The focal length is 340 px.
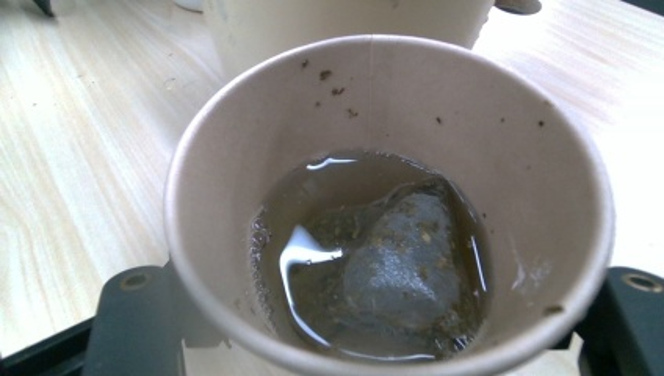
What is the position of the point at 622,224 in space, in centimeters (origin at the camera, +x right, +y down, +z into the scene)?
(16.1, 2.1, 18.7)

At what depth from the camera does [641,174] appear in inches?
8.15

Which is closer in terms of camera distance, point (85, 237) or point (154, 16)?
point (85, 237)

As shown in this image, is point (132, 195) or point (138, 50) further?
point (138, 50)

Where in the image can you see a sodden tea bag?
(396, 271)

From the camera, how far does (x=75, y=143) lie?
0.217m

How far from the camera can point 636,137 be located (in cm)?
22.6

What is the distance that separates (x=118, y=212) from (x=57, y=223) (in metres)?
0.031

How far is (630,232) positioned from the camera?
7.24 inches

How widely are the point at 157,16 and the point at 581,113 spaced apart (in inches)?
14.09

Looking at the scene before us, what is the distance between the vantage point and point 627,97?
24.9cm

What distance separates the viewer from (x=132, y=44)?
0.281m

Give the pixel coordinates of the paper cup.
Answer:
(392, 204)

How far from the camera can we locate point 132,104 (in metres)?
0.239

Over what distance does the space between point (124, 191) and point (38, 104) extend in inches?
4.48

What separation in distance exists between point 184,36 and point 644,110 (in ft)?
1.182

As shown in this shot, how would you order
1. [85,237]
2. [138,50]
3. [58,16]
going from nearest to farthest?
1. [85,237]
2. [138,50]
3. [58,16]

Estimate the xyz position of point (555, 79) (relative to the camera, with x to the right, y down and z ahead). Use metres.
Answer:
(0.173, -0.084, 0.262)

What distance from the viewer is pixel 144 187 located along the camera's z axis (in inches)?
7.82
